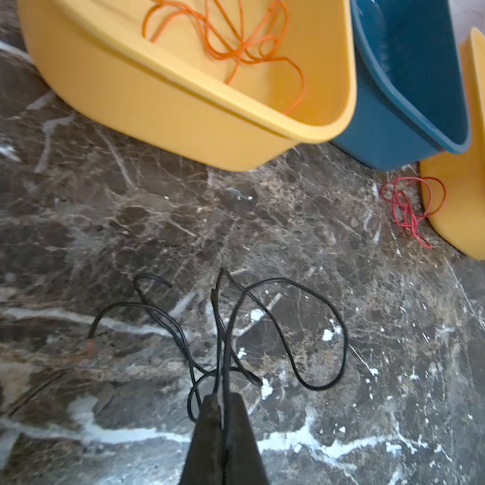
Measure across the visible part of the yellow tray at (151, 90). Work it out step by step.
Physical span ≈ 14.9 cm
Opposite edges: (47, 81), (355, 81)
Span in pixels = 355 - 47 = 308 px
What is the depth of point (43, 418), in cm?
11.1
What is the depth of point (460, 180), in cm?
28.0
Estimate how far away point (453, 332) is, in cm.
30.1
